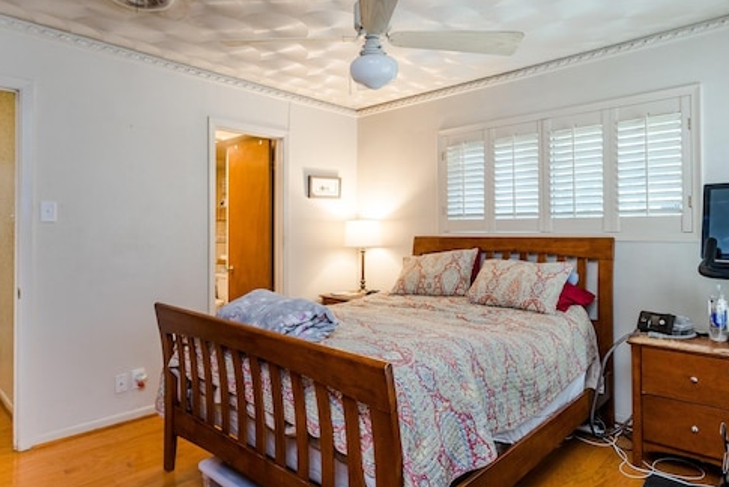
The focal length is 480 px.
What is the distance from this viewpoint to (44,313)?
2911 millimetres

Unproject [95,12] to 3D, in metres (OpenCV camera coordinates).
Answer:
(-1.46, -1.26, 2.62)

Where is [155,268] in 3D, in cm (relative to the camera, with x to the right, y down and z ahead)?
(-144, 17, 336)

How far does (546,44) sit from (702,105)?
3.17ft

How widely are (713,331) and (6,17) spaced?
4.17 m

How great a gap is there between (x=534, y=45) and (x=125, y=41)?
8.50 ft

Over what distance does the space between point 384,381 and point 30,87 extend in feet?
9.09

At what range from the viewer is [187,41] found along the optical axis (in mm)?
3004

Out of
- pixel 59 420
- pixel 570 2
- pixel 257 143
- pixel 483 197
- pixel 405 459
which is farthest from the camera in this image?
pixel 257 143

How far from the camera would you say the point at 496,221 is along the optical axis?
363cm

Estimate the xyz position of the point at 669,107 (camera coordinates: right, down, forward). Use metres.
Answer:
(1.82, -0.81, 2.79)

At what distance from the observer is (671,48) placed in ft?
9.17

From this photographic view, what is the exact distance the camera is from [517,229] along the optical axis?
3.52 metres

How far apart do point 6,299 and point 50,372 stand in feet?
2.78

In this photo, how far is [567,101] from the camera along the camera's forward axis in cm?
323

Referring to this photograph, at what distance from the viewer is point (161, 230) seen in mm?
3387

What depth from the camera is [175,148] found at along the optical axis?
136 inches

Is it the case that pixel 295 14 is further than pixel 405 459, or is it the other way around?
pixel 295 14

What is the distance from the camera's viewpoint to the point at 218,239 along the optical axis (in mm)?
6647

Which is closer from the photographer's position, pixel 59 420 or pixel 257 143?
pixel 59 420

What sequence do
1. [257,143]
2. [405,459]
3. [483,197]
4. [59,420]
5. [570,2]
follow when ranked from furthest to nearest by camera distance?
1. [257,143]
2. [483,197]
3. [59,420]
4. [570,2]
5. [405,459]

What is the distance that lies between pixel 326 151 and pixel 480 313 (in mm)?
2298

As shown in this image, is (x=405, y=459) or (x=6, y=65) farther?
(x=6, y=65)
